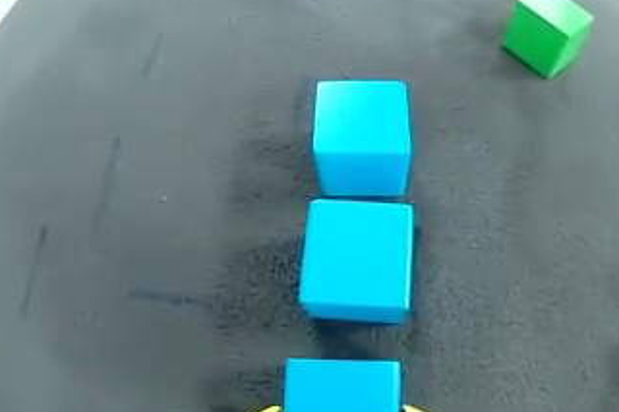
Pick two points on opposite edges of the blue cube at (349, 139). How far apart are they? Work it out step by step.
Real size ≈ 3.0 cm
Opposite edges: (314, 139), (411, 139)
Size in pixels = 411 - 314 = 97 px
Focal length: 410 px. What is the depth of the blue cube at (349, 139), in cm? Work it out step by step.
Distance = focal length * real size / size in pixels = 410 * 3.0 / 97 = 12.7 cm
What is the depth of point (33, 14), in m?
0.217
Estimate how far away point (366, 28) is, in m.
0.176
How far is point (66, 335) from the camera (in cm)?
13.8
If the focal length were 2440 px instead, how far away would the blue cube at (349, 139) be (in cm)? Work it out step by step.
Distance = focal length * real size / size in pixels = 2440 * 3.0 / 97 = 75.5 cm
